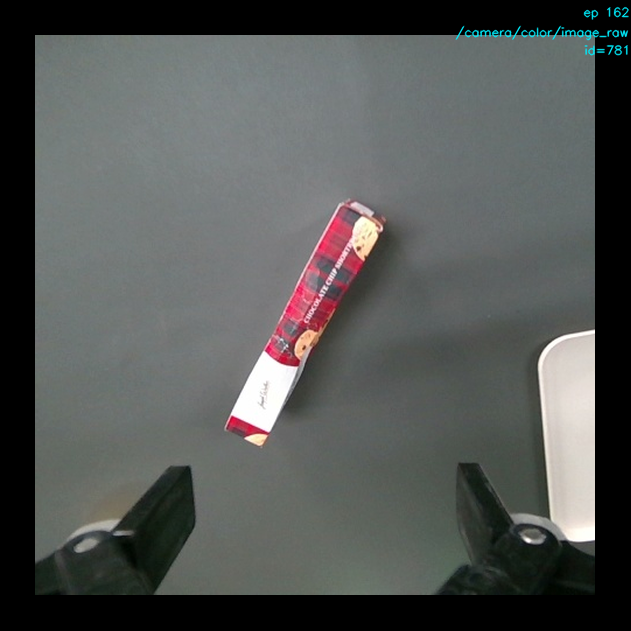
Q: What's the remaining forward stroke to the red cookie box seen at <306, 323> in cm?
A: 22.3 centimeters
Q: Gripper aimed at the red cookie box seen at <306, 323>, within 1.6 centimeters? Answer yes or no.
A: no
